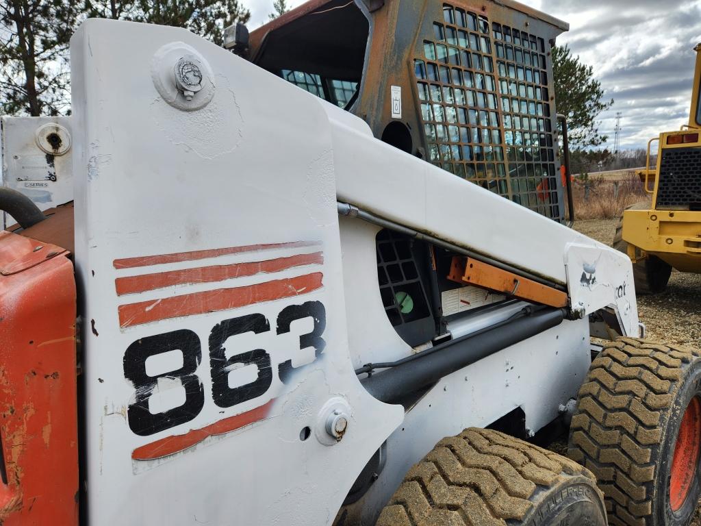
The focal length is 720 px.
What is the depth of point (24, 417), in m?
1.085
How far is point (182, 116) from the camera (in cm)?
117.5
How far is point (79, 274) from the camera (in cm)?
113.3
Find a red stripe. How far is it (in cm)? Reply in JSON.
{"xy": [212, 272], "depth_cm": 120.4}
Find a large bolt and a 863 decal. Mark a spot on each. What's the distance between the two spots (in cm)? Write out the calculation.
Large bolt: at (187, 77), depth ≈ 116.9 cm
863 decal: at (215, 366), depth ≈ 121.2 cm
Gap across the image ≈ 47.6 cm
Depth gap = 121.2 − 116.9 = 4.3 cm
Straight-line distance = √(gap across the image² + depth gap²) = √(47.6² + 4.3²) = 47.8 cm
